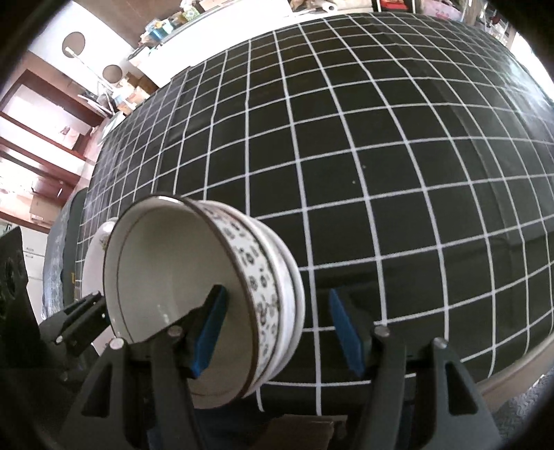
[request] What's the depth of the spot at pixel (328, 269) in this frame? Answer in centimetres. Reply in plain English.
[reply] The distance between the lens and the spot at pixel (328, 269) is 15.1 cm.
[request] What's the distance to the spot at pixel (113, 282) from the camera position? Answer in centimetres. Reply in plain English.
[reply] The distance from the camera to the spot at pixel (113, 282) is 10.0 cm.
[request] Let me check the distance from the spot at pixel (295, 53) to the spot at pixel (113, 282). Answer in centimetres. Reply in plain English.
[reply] The distance of the spot at pixel (295, 53) from the spot at pixel (113, 282) is about 34.5 cm.
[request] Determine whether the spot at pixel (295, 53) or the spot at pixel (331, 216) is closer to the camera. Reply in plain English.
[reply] Measured from the camera, the closer of the spot at pixel (295, 53) and the spot at pixel (331, 216) is the spot at pixel (331, 216).
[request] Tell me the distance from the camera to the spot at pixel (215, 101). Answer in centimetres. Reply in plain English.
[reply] From the lens, the spot at pixel (215, 101) is about 25.2 cm away.
